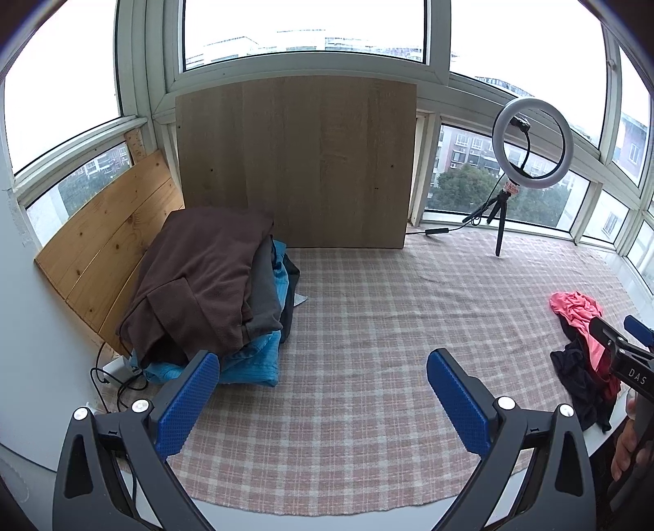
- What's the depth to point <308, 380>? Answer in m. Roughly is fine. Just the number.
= 0.37
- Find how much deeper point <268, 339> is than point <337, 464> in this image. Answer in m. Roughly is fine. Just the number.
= 0.08
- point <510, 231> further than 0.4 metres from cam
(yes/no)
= yes
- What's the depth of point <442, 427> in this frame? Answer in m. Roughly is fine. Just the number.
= 0.31
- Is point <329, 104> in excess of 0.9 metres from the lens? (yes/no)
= no
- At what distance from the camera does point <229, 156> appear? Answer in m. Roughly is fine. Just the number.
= 0.49
